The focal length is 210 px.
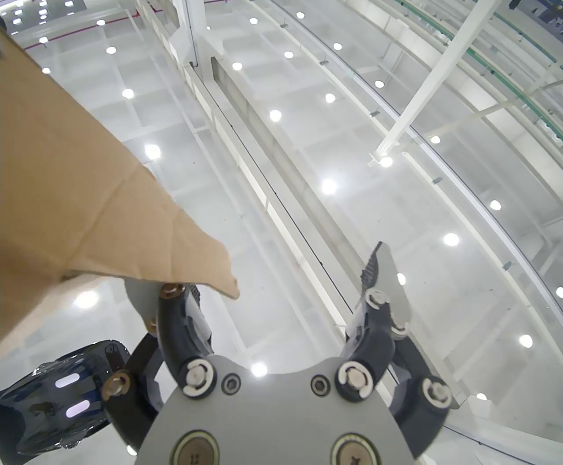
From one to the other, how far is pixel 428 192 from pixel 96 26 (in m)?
9.658

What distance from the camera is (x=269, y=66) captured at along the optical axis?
16.135ft

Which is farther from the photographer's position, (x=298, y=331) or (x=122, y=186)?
(x=298, y=331)

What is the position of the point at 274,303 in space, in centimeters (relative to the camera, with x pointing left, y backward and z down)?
(-1.5, -408.6, 125.6)

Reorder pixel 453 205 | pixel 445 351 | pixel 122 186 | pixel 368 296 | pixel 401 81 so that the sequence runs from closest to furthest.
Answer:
pixel 122 186 → pixel 368 296 → pixel 445 351 → pixel 453 205 → pixel 401 81

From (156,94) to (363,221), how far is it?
5.969m

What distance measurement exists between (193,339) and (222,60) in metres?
6.795

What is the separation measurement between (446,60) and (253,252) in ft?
13.501

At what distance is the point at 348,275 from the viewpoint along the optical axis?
4.214 meters

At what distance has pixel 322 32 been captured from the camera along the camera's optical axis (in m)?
4.749

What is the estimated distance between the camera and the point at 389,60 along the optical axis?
446.6 centimetres

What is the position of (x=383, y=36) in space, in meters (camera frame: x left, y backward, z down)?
(-2.475, -4.395, -4.566)

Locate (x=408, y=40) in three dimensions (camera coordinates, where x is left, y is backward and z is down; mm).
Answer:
(-2870, -4117, -4239)

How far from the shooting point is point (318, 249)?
4313mm

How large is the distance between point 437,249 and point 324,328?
2543 millimetres

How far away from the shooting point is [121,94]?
4.938 meters

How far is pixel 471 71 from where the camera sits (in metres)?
3.613

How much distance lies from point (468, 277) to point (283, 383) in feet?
16.198

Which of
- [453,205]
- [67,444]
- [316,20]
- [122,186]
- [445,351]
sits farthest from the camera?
[316,20]

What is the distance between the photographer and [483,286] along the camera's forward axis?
347.9 cm

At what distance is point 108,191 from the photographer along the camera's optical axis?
6.0 centimetres

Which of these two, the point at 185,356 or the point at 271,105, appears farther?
the point at 271,105

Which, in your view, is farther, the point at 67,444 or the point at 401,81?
the point at 401,81
